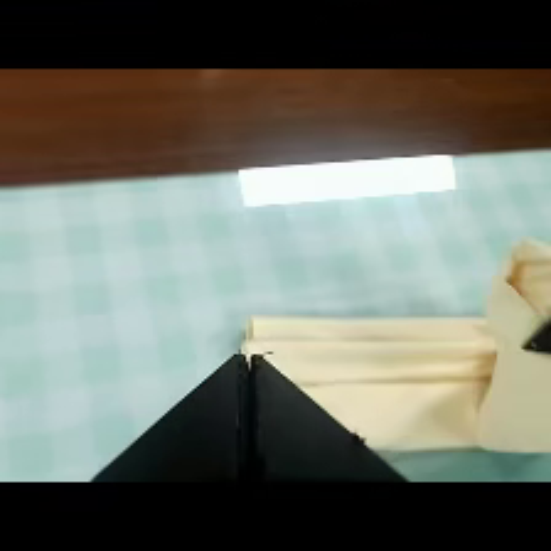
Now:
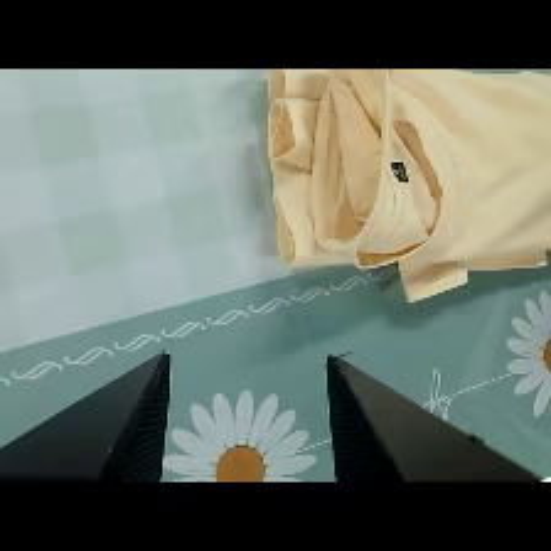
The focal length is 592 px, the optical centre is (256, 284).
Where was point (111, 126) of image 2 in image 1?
[136, 361]
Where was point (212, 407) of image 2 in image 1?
out of view
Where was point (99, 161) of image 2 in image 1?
[125, 384]
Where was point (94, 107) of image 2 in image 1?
[125, 348]
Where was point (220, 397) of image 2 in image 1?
out of view
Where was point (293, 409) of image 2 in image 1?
out of view
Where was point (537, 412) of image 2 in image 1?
out of view
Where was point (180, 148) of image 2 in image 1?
[182, 375]
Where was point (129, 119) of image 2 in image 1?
[148, 356]
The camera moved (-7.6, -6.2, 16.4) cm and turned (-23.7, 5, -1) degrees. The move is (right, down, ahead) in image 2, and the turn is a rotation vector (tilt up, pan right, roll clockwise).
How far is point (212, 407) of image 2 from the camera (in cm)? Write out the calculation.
Match in image 1: out of view, so can't triangulate
Depth by eye ~ 42.9 cm
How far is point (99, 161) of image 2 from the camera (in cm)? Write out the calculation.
Match in image 1: (125, 384)
Lens distortion: small
Corrected for the turn = (125, 384) rotated by (23.7, -5, 1) degrees = (66, 132)
Disparity in x = 66 - 99 = -33 px
Pixels from centre = 66 - 256 = -190 px
Depth = (focal length * move right - pixels from centre * move ahead) / disparity = (592 * (-7.6) - (-190) * 16.4) / (-33) = (-4499.2 - (-3116)) / (-33) = -1383.2 / (-33) = 41.9 cm
